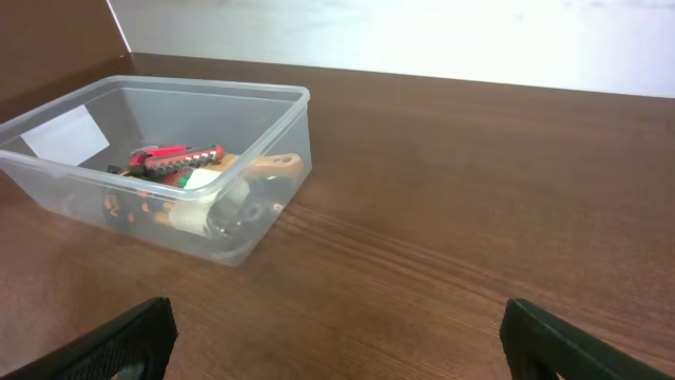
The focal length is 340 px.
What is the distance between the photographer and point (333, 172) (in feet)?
1.339

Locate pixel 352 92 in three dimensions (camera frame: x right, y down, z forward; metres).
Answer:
(0.031, -0.162, 0.578)

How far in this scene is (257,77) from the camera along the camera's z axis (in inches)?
26.79

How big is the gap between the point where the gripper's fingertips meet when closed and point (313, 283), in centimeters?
19.9

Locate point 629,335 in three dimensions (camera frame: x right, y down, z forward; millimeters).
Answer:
(199, 99, 229)

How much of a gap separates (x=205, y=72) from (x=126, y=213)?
51.8 cm

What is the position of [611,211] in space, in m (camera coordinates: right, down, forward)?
(0.258, 0.021, 0.315)

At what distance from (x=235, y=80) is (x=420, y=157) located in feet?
1.454

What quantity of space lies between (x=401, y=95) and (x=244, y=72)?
1.157 feet

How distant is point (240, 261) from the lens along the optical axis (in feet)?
1.024

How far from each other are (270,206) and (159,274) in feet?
0.388

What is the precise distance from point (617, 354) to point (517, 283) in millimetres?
229

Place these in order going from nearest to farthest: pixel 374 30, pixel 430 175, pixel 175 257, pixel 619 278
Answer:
1. pixel 619 278
2. pixel 175 257
3. pixel 430 175
4. pixel 374 30

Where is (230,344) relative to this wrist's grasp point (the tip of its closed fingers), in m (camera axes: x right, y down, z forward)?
(-0.077, 0.081, 0.158)

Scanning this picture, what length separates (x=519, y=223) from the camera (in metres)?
0.316

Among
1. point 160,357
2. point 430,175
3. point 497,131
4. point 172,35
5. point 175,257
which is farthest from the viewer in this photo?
point 172,35

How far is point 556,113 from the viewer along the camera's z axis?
458mm

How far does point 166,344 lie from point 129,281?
264mm

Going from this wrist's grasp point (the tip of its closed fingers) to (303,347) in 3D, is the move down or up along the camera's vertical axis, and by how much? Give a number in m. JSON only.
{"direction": "down", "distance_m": 0.080}

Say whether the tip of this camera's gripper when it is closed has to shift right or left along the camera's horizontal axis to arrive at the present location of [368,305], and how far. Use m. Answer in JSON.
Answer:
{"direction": "right", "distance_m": 0.027}

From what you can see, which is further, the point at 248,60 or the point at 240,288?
the point at 248,60

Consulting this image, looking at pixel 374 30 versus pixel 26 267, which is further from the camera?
pixel 374 30

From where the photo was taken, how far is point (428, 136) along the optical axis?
44.7 centimetres

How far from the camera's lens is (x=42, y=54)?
816mm

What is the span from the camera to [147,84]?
1.447 feet

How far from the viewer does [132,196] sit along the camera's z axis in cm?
28.5

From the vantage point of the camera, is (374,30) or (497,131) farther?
(374,30)
